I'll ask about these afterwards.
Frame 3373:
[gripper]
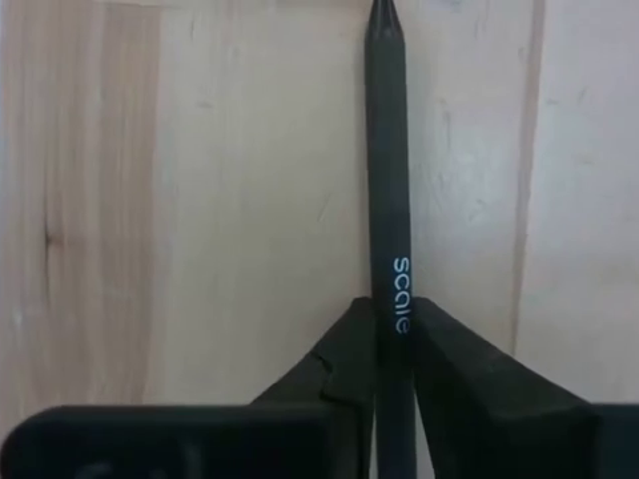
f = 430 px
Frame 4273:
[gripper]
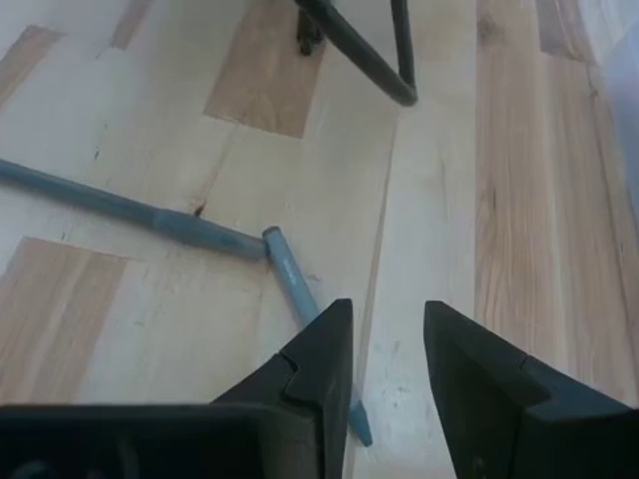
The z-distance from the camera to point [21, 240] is 16.4 centimetres.
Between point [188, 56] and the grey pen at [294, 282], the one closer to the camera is the grey pen at [294, 282].
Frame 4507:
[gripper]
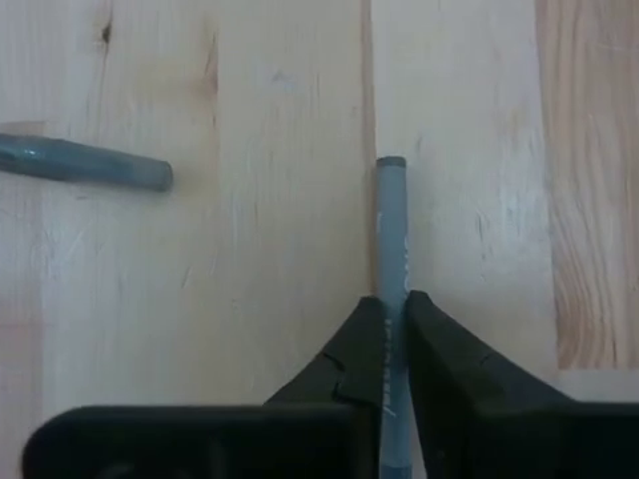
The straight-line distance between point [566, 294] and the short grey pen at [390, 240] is 4.0 centimetres.
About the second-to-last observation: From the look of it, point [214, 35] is 22.3 centimetres from the camera.
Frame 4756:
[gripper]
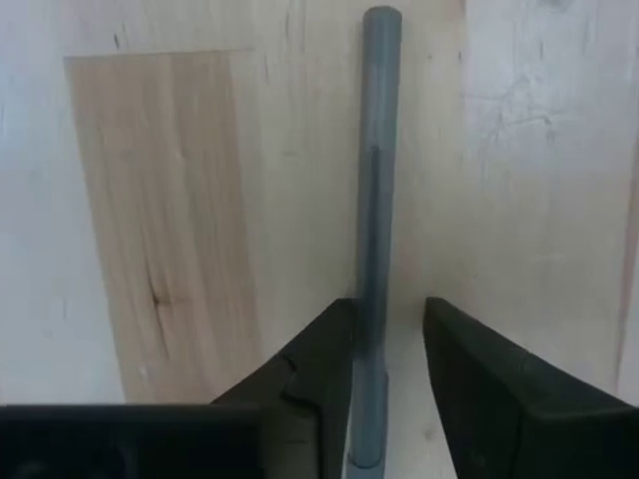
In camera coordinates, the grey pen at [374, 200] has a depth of 10.0 centimetres.
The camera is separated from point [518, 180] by 9.8 centimetres.
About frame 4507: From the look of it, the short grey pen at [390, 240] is 9.4 centimetres from the camera.
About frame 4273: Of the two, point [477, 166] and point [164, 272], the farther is point [477, 166].
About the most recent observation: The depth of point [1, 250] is 11.3 centimetres.
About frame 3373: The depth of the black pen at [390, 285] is 8.8 centimetres.
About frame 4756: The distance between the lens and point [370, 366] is 10.9 centimetres.
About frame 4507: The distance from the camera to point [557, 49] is 9.2 centimetres.
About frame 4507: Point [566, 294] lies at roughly 9.1 centimetres from the camera.
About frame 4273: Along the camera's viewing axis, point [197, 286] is 16.6 centimetres out.
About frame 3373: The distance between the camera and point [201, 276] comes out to 9.2 centimetres.
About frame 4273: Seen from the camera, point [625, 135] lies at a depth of 23.0 centimetres.
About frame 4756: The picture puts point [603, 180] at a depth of 9.7 centimetres.
